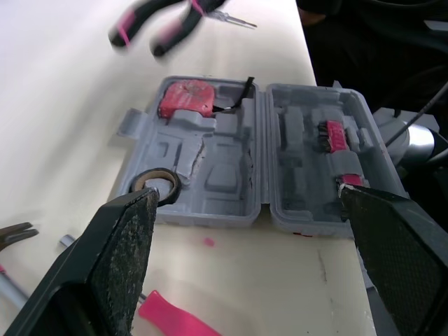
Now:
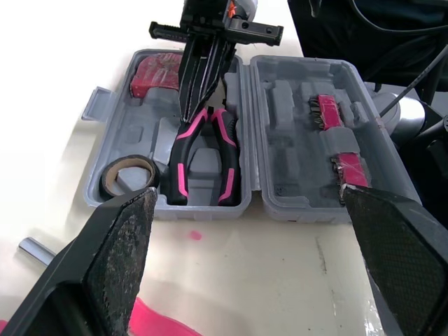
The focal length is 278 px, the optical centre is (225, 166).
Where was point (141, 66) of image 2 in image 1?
[169, 91]
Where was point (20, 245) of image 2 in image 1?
[61, 240]
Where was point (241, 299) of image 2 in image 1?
[247, 299]
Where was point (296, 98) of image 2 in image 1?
[306, 123]
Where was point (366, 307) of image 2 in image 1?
[362, 317]
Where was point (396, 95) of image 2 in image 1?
[405, 122]
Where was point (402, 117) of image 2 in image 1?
[411, 144]
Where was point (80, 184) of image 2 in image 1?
[112, 191]
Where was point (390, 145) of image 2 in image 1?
[391, 169]
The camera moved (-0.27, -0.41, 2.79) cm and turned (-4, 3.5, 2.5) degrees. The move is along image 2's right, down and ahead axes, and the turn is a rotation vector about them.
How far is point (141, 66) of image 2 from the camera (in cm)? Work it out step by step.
Match in image 1: (169, 91)
Lens distortion: small
Corrected for the turn = (169, 91) rotated by (4, -3.5, -2.5) degrees = (146, 71)
Parallax in x = 146 - 141 = 5 px, too small to triangulate
Depth ≈ 28.4 cm
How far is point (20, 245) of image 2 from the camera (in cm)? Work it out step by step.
Match in image 1: (61, 240)
Lens distortion: small
Corrected for the turn = (61, 240) rotated by (4, -3.5, -2.5) degrees = (43, 230)
Parallax in x = 43 - 20 = 23 px
Pixels from centre = 43 - 225 = -182 px
Depth = (focal length × move right - pixels from centre × move ahead) / parallax = (278 × (-0.27) - (-182) × 2.79) / 23 = (-75.06 - (-507.78)) / 23 = 432.72 / 23 = 18.8 cm
